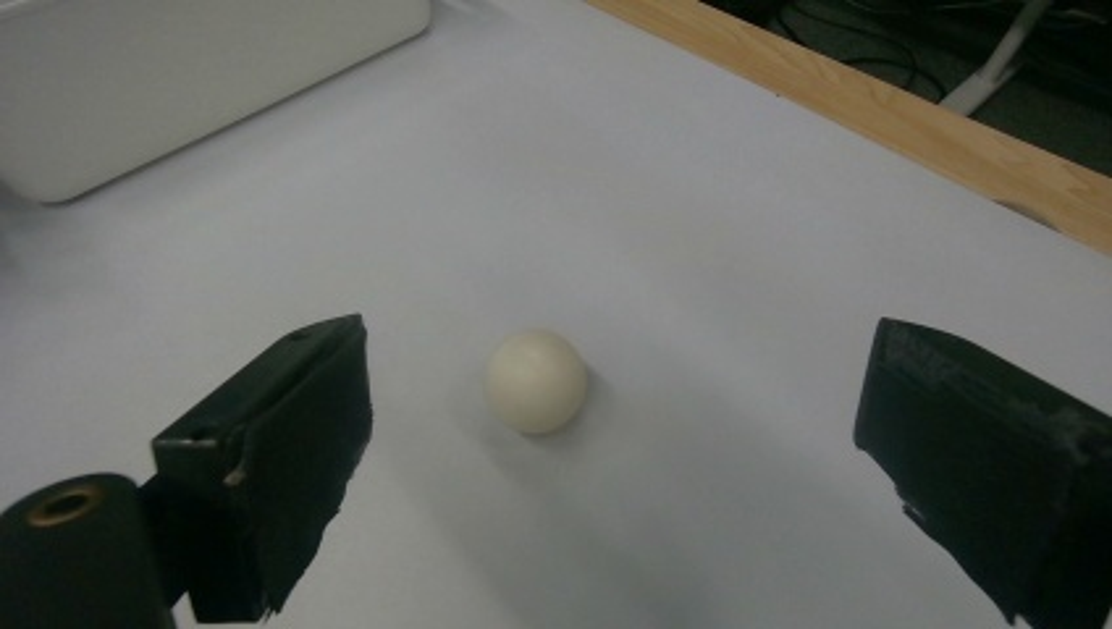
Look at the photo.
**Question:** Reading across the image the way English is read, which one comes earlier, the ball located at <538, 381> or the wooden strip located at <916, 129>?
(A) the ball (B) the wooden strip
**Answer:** A

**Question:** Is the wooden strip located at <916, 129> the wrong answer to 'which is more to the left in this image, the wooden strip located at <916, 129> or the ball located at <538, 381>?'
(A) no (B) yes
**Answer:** B

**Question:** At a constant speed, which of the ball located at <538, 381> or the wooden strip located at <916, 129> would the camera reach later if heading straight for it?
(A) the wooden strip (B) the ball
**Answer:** A

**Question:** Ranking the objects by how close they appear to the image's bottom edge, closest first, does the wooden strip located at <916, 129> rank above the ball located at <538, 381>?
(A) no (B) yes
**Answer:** A

